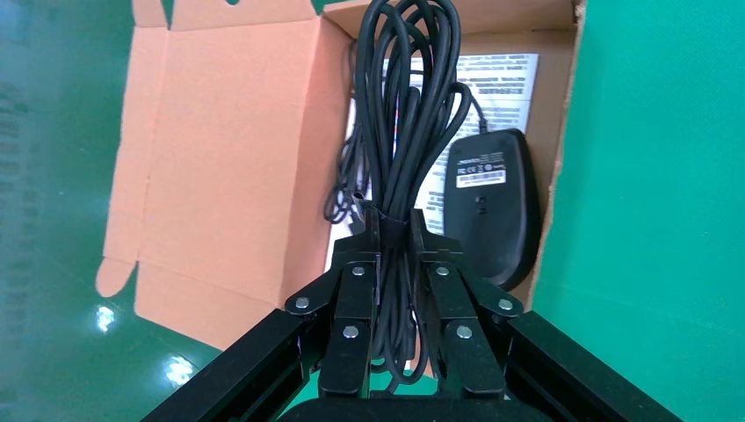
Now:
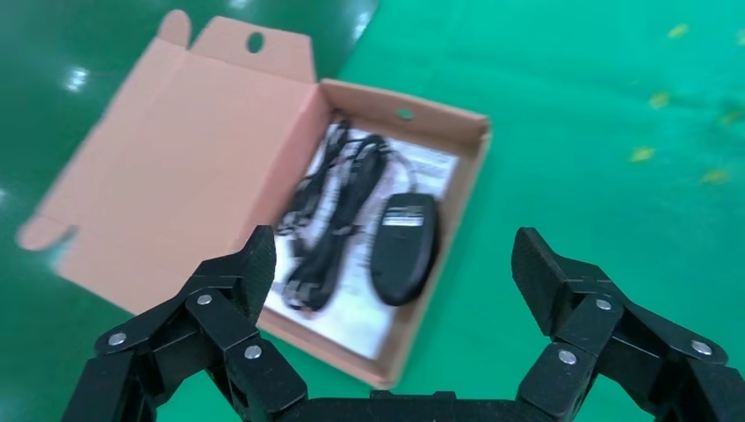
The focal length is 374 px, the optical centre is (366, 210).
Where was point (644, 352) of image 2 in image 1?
on the gripper
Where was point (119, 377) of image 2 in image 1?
on the gripper
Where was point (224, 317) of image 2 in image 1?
on the gripper
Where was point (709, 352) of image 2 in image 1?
on the gripper
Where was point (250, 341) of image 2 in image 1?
on the gripper
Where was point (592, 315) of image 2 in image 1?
on the gripper
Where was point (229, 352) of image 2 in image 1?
on the gripper
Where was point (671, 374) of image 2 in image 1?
on the gripper
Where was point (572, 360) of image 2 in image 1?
on the gripper
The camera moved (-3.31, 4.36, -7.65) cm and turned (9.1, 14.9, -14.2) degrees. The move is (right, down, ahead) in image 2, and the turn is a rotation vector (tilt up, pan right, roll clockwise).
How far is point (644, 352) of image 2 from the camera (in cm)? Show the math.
In image 1: it moves with the camera, so can't triangulate
Depth: about 9.9 cm
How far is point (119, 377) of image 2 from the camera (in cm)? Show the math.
In image 1: it moves with the camera, so can't triangulate
Depth: about 8.1 cm
